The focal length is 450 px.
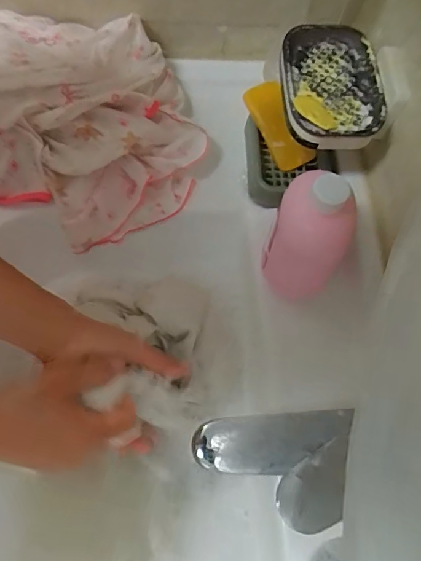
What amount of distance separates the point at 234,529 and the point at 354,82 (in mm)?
454

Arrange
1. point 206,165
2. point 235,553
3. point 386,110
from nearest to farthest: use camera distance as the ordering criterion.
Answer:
1. point 386,110
2. point 235,553
3. point 206,165

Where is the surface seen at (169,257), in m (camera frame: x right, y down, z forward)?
(-0.049, -0.028, 0.525)

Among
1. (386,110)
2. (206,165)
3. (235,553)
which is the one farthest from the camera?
(206,165)

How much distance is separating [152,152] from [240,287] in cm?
17.8

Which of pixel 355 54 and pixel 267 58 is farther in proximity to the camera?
pixel 267 58

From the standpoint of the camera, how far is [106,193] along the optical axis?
0.471 metres

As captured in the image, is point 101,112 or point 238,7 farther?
point 238,7

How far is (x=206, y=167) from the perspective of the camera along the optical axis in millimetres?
519

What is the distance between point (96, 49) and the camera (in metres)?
0.460

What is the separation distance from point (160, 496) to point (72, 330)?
0.206m

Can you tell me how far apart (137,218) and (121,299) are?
9.8 centimetres

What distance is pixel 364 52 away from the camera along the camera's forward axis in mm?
442

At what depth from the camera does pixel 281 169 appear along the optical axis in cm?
50.4

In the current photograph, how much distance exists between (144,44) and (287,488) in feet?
1.441

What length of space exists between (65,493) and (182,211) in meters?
0.324

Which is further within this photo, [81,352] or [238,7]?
[238,7]

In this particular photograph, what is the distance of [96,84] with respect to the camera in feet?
1.436

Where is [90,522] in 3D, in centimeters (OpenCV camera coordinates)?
(-12.3, 24.5, 47.3)

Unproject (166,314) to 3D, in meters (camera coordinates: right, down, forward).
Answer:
(-0.051, 0.038, 0.527)

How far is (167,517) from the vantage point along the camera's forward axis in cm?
47.8

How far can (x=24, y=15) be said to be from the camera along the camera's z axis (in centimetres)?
46.1

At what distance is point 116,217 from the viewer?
48.4cm
